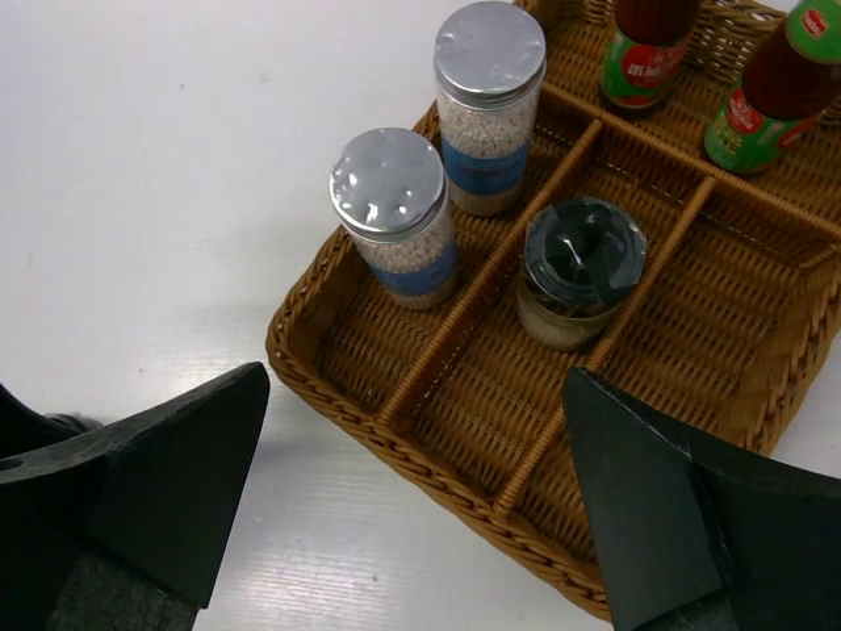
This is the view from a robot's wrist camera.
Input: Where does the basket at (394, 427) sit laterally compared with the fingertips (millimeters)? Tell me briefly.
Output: Estimate: 19 millimeters to the left.
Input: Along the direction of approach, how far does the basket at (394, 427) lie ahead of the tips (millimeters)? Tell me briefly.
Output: About 75 millimeters, forward only.
